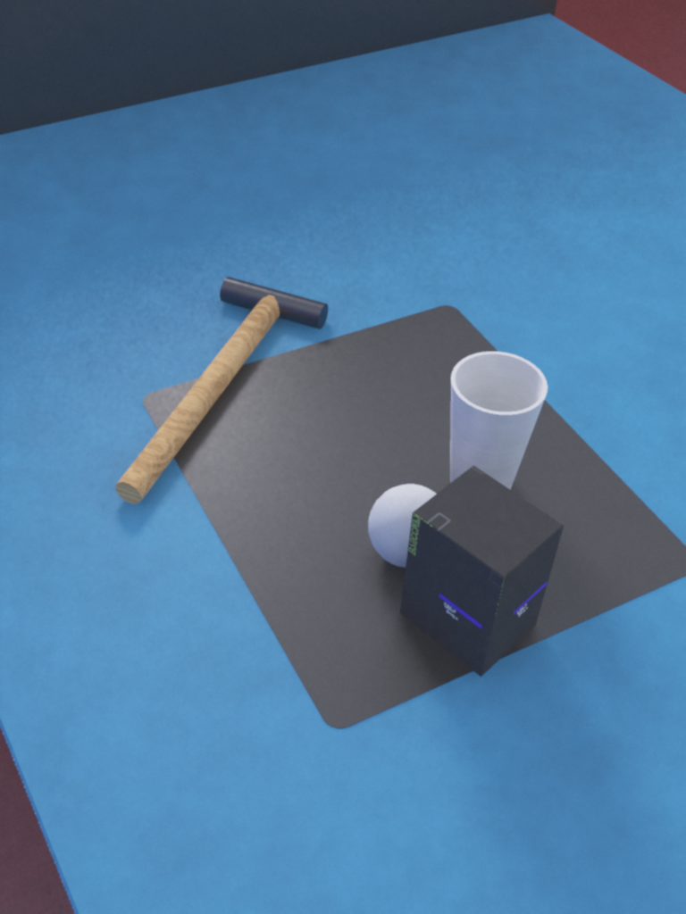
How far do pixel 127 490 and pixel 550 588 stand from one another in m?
0.358

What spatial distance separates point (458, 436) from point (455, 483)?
0.367 ft

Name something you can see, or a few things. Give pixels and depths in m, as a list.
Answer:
- cup (491,429): 0.827 m

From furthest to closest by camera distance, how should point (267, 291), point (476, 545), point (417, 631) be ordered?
point (267, 291)
point (417, 631)
point (476, 545)

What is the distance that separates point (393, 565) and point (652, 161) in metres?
0.760

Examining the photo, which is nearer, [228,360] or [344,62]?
[228,360]

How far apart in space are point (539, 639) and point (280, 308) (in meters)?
0.441

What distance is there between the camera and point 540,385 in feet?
2.775

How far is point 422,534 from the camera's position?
737 mm

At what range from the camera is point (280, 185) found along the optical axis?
126.0 centimetres

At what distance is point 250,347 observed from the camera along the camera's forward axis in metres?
1.014

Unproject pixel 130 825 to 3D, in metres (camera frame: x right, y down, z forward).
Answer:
(-0.139, 0.242, 0.687)

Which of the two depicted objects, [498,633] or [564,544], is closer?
[498,633]

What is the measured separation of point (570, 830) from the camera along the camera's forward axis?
0.695 metres

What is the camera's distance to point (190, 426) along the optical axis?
93.2 cm

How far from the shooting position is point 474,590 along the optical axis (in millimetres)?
725

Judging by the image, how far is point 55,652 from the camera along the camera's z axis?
30.70 inches

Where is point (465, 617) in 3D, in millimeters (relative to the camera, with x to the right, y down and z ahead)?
(88, 115, 750)
